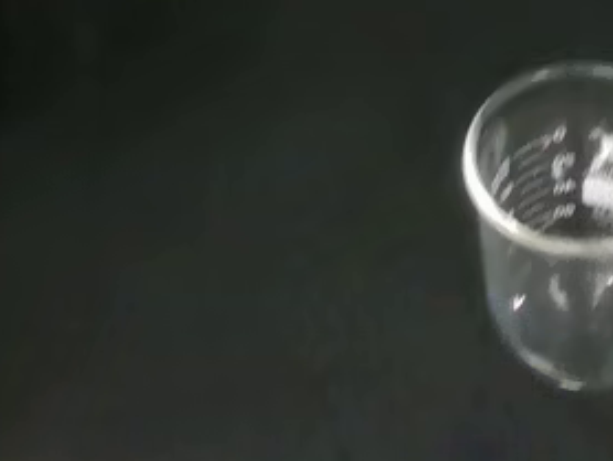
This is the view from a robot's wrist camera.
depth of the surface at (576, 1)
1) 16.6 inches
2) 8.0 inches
1

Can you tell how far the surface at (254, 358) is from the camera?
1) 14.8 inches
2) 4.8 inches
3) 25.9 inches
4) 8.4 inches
1

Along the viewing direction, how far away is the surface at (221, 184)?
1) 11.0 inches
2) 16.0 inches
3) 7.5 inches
2

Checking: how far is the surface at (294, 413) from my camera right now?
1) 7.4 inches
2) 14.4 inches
2

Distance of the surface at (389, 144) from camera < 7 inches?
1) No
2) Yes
1

